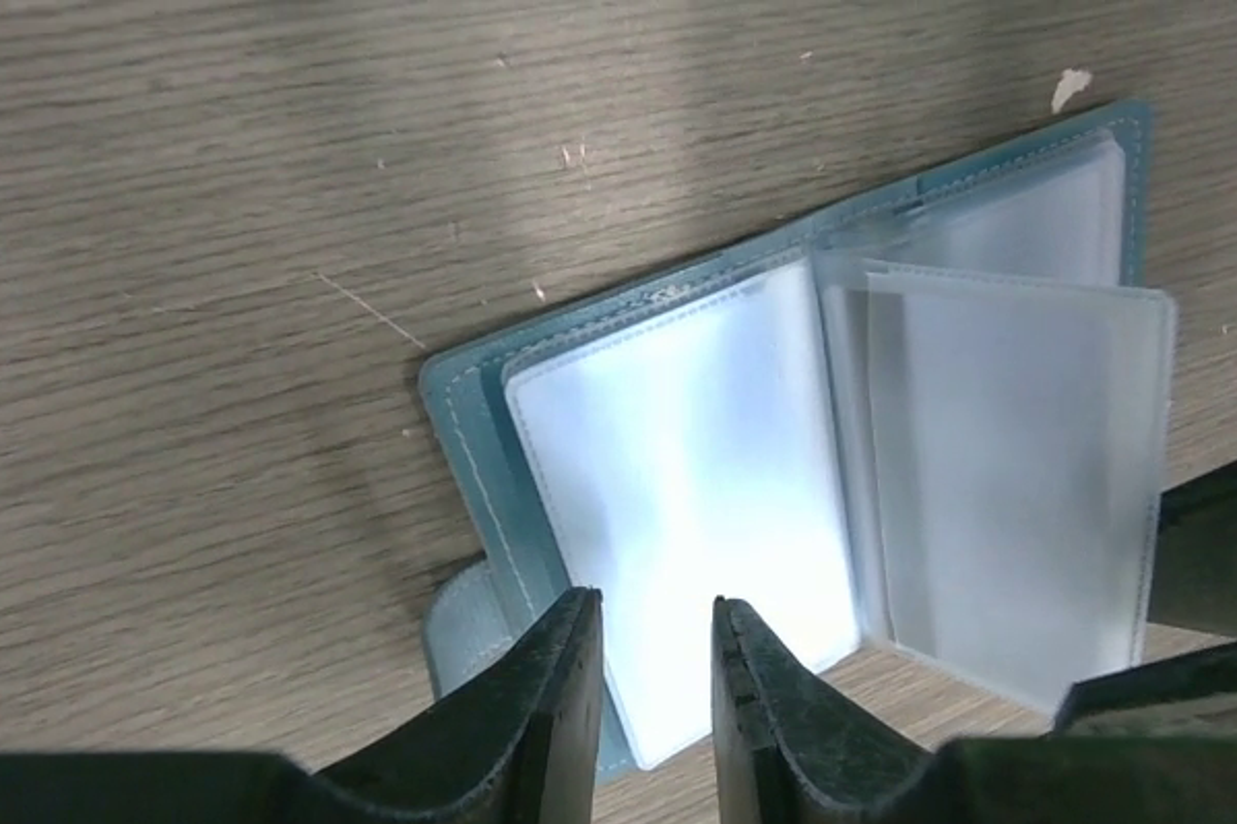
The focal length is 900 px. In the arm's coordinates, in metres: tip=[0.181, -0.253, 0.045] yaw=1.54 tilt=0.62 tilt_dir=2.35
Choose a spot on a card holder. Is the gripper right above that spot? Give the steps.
Card holder: pixel (833, 428)
Spot straight below the gripper: (605, 555)
Gap right in the picture ≈ 0.050 m
Gap up in the picture ≈ 0.017 m
Picture right, in the arm's axes = (cos(yaw), sin(yaw)) = (cos(1.54), sin(1.54)) = (0.031, 1.000)
Picture up, in the arm's axes = (-sin(yaw), cos(yaw)) = (-1.000, 0.031)
Move = gap right * picture right + gap up * picture up = 0.050 * (0.031, 1.000) + 0.017 * (-1.000, 0.031) = (-0.015, 0.051) m
Target = tip + move = (0.181, -0.253) + (-0.015, 0.051) = (0.166, -0.202) m
Distance to move = sqrt((-0.015)^2 + 0.051^2) = 0.053 m
Lined up (within 0.02 m)? 0.053 >= 0.02, so no
